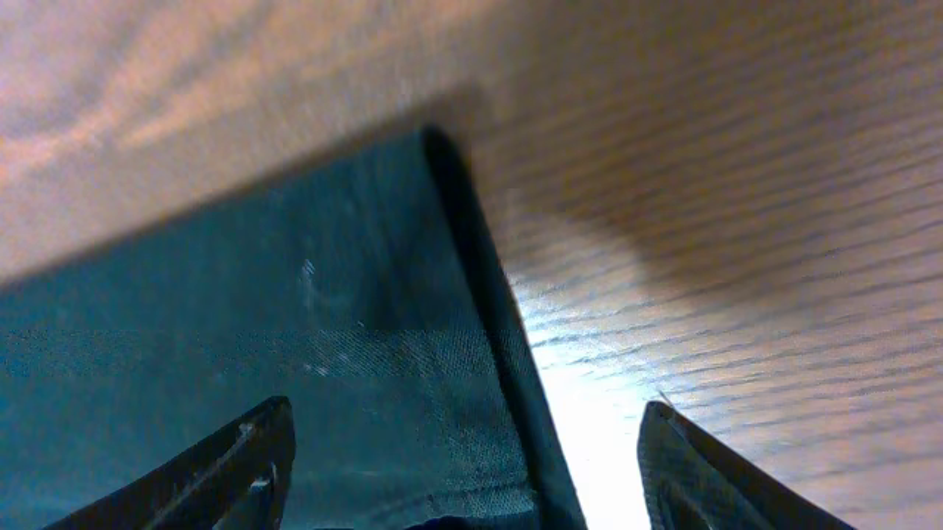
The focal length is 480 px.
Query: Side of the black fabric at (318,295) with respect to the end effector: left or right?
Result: Left.
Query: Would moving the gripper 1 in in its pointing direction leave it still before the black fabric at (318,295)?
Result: Yes.
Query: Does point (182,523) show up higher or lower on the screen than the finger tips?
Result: Lower.
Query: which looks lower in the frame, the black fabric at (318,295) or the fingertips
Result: The fingertips.
